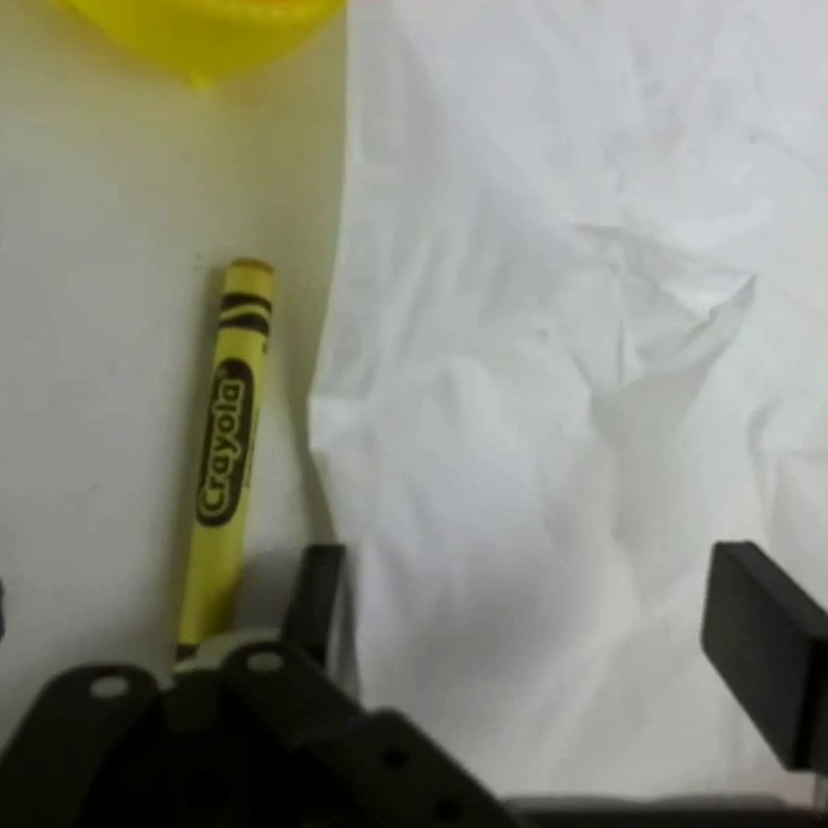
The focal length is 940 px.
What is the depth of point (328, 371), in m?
0.177
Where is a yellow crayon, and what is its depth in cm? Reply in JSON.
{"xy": [248, 286], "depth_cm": 16.5}
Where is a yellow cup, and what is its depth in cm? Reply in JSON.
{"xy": [208, 40], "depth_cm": 14.7}
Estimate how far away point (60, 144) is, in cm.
16.3
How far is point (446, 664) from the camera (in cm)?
17.7
